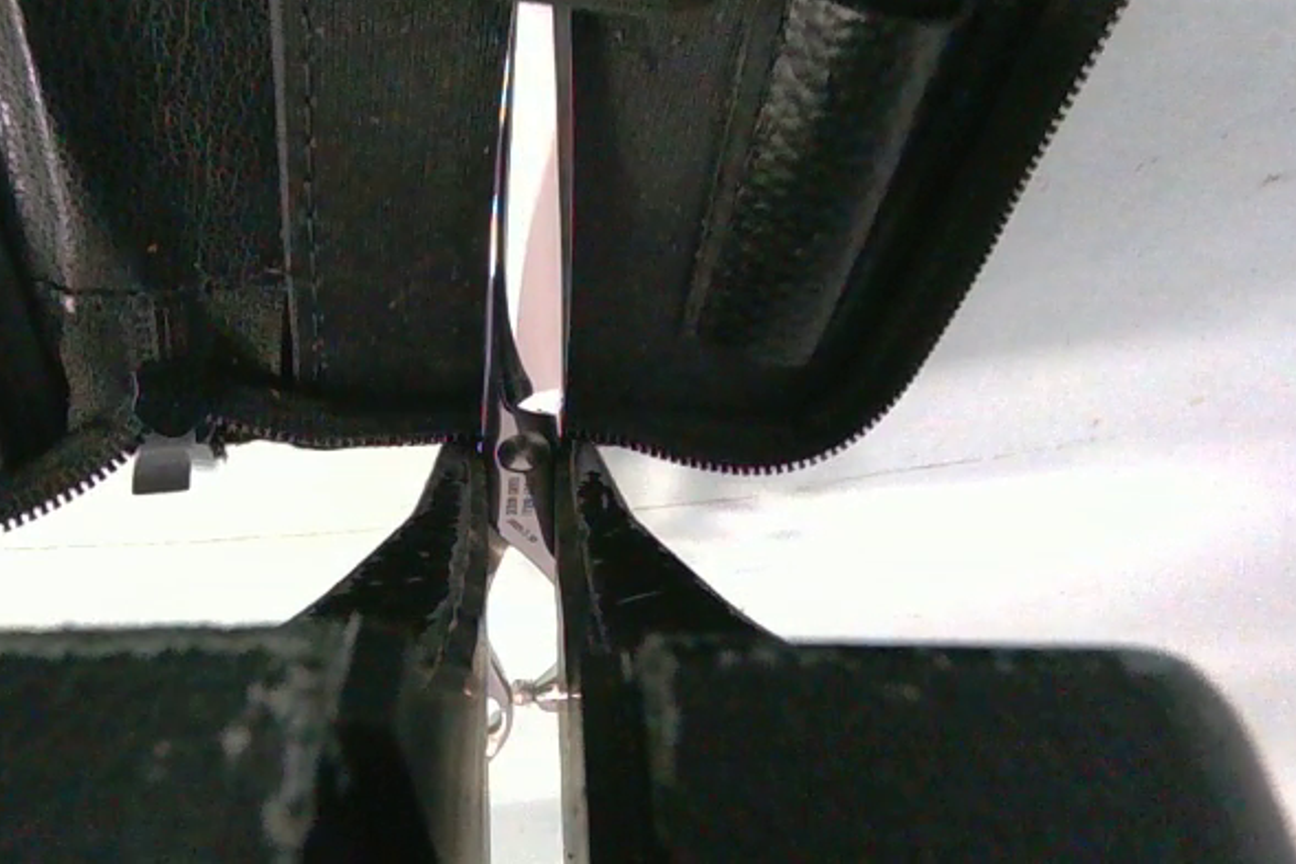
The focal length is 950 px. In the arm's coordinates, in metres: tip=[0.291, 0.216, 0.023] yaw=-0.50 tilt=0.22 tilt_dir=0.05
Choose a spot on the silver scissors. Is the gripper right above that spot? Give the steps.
Silver scissors: pixel (526, 335)
Going straight down, the gripper lands at: (526, 440)
Error right in the picture ≈ -0.001 m
Error up in the picture ≈ 0.028 m
Picture right, in the arm's axes = (cos(yaw), sin(yaw)) = (cos(-0.50), sin(-0.50)) = (0.878, -0.479)
Picture up, in the arm's axes = (-sin(yaw), cos(yaw)) = (0.479, 0.878)
Move = error right × picture right + error up × picture up = -0.001 × (0.878, -0.479) + 0.028 × (0.479, 0.878) = (0.013, 0.025) m
Goal = tip + move = (0.291, 0.216) + (0.013, 0.025) = (0.304, 0.241) m
Length of the move = √(0.013² + 0.025²) = 0.028 m
Lined up (within 0.02 m)? 0.028 ≥ 0.02, so no
